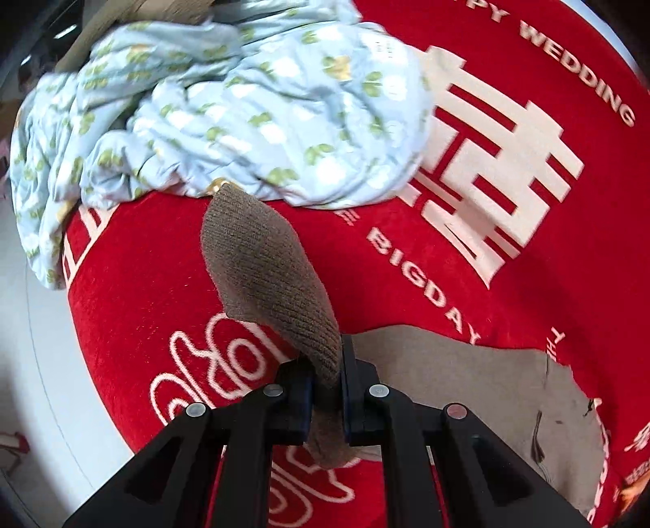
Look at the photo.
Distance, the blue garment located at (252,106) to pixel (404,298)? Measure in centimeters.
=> Approximately 26.5 centimeters
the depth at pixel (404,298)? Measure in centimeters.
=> Approximately 25.2 centimeters
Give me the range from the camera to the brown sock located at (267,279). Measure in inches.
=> Approximately 3.4 inches
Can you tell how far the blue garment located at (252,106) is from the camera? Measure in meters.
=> Approximately 0.217 meters
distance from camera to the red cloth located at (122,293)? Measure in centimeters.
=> Approximately 17.6 centimeters
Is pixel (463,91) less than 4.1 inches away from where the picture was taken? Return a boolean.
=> False
